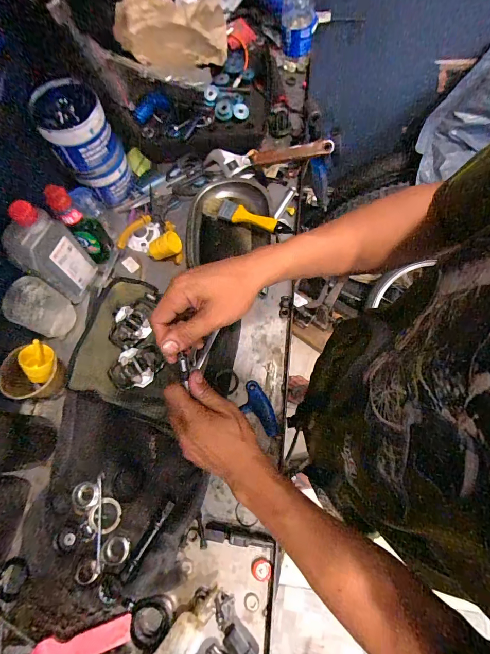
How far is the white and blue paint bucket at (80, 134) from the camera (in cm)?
56.9
